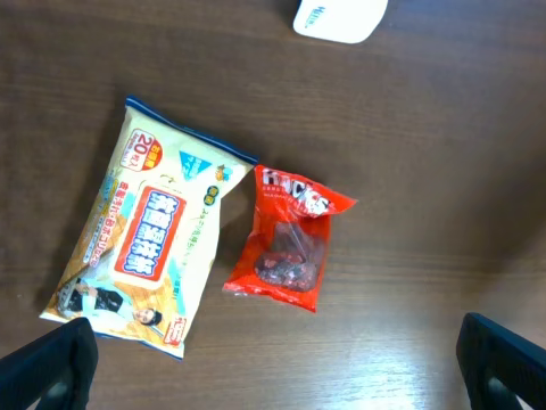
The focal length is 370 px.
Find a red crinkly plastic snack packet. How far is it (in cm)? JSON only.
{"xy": [280, 268], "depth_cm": 36.1}
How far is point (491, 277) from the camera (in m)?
0.48
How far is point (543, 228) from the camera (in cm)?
50.3
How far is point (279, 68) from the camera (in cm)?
41.5
